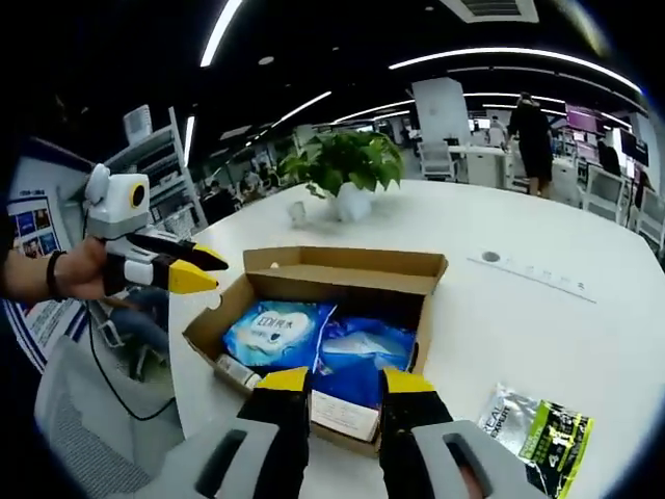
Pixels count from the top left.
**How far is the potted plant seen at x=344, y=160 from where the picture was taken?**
556 mm

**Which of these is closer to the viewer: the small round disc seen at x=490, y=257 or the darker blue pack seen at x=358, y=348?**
the darker blue pack

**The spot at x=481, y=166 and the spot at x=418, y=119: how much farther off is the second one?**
2142 mm

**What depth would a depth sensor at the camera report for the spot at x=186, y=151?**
3919 mm

